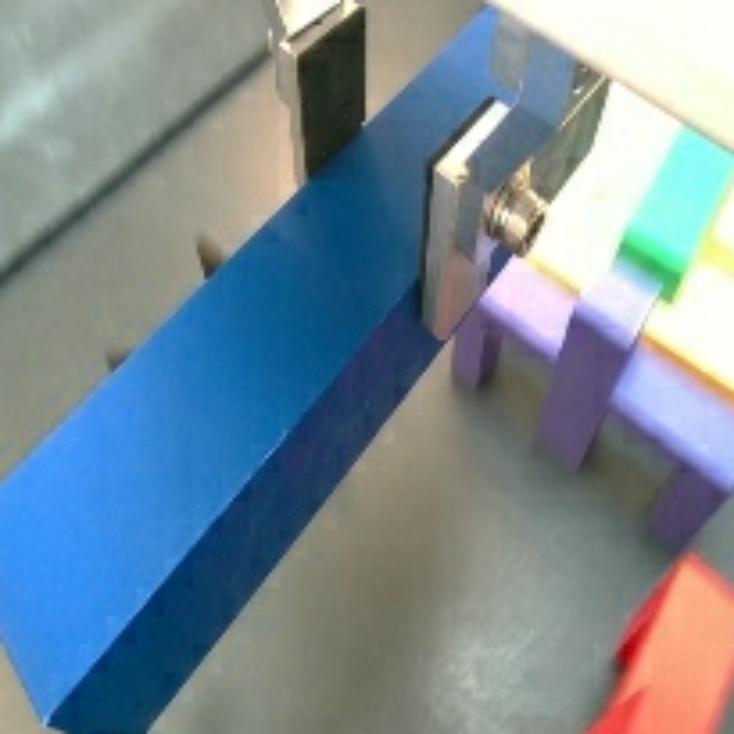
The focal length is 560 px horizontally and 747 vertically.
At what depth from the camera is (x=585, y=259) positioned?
13.54 inches

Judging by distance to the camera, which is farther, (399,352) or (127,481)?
(399,352)

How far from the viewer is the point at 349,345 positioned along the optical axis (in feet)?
0.397

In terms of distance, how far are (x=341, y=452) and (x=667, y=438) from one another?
0.688 ft

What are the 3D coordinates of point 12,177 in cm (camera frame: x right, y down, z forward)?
(-28.0, -11.3, 43.0)

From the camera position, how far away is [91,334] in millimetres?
401

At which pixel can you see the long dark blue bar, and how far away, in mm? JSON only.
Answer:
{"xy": [248, 492], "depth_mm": 108}

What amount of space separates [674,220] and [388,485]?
0.661 ft

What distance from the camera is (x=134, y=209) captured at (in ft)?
1.504

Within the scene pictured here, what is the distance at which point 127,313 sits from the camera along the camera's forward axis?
1.341ft

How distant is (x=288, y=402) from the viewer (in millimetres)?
114

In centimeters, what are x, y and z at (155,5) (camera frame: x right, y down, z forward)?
(-19.1, -24.5, 49.4)

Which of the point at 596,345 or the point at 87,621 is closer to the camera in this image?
the point at 87,621

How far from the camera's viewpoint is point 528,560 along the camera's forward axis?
0.320 meters

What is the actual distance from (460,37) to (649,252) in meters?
0.199

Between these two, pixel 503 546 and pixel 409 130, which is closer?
pixel 409 130

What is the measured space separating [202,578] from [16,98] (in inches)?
17.79

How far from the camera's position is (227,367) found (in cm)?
11.7
